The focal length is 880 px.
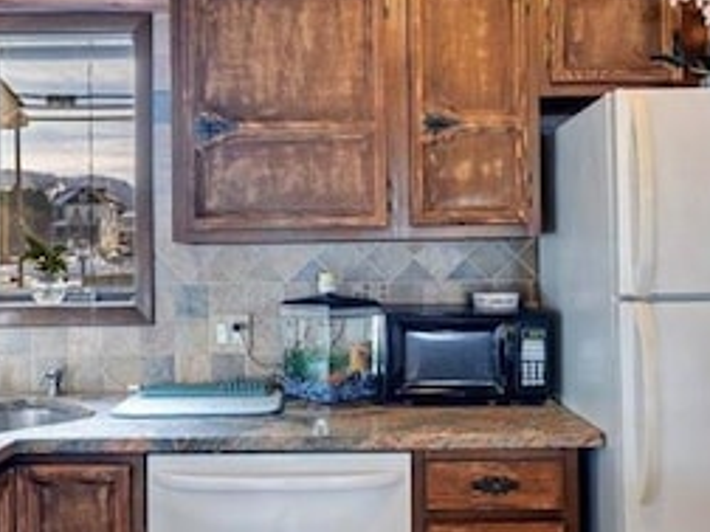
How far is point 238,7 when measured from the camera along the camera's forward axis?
8.41 ft

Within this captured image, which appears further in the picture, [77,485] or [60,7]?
[60,7]

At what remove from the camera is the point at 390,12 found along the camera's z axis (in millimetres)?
2553

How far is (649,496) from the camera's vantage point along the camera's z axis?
1.97m

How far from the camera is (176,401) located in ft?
8.06

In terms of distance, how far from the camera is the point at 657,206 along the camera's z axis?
1951mm

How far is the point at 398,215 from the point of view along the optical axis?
257cm

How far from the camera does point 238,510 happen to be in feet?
7.10

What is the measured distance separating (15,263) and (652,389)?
206cm

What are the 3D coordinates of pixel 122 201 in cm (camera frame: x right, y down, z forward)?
(-78, -22, 293)

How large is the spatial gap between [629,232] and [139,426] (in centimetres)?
130

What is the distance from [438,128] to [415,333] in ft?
1.98

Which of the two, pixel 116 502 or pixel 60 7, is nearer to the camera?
pixel 116 502

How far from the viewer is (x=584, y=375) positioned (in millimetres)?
2304

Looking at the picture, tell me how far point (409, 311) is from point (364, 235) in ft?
1.13

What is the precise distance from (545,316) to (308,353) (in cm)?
72

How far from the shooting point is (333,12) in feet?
8.40

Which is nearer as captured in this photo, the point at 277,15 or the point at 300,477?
the point at 300,477

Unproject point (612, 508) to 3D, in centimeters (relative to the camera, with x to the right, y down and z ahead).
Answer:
(60, 57, 206)

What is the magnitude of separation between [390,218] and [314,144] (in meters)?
0.31

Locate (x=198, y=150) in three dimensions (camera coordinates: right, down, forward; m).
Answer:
(-0.46, -0.34, 2.57)
